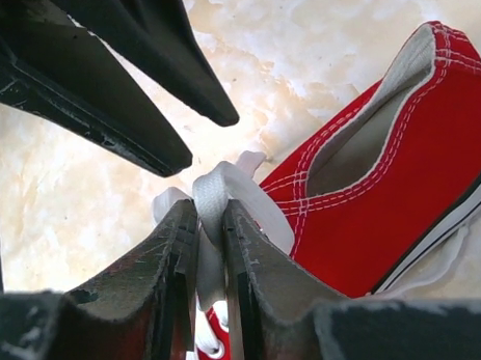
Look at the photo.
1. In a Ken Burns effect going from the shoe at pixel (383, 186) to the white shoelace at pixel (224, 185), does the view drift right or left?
left
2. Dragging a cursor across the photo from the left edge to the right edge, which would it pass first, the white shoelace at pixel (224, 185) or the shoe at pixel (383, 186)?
the white shoelace
